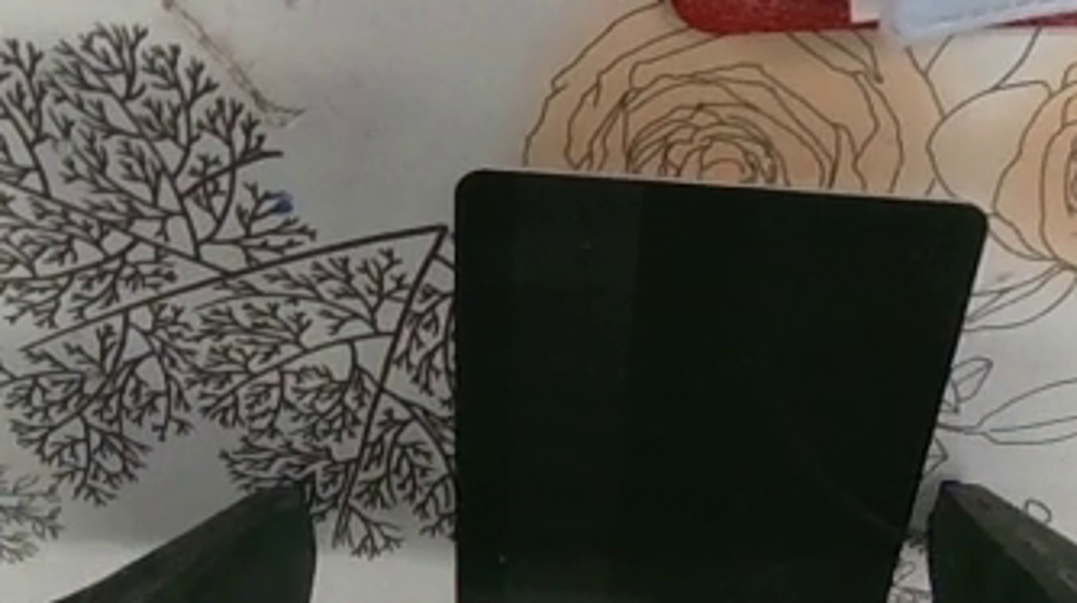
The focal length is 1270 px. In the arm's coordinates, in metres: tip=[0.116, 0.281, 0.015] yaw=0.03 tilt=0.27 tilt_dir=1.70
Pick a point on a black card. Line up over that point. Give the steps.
Black card: pixel (704, 372)
Going straight down, the gripper lands at: (618, 510)
Offset right in the image ≈ 0.009 m
Offset up in the image ≈ 0.021 m
Image right, in the arm's axes = (cos(yaw), sin(yaw)) = (cos(0.03), sin(0.03)) = (1.000, 0.030)
Image up, in the arm's axes = (-sin(yaw), cos(yaw)) = (-0.030, 1.000)
Move = offset right · image right + offset up · image up = 0.009 · (1.000, 0.030) + 0.021 · (-0.030, 1.000) = (0.008, 0.021) m
New position = tip + move = (0.116, 0.281) + (0.008, 0.021) = (0.124, 0.302) m
Distance to move = √(0.008² + 0.021²) = 0.022 m
Lined up before moving (within 0.02 m)? 0.022 ≥ 0.02, so no
